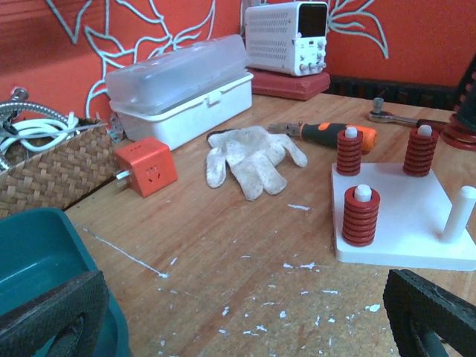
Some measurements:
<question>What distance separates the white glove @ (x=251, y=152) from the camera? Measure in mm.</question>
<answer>435 millimeters</answer>
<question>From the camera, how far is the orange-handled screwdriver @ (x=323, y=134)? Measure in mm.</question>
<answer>453 millimeters</answer>
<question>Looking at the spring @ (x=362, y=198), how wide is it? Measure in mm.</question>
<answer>28 millimeters</answer>
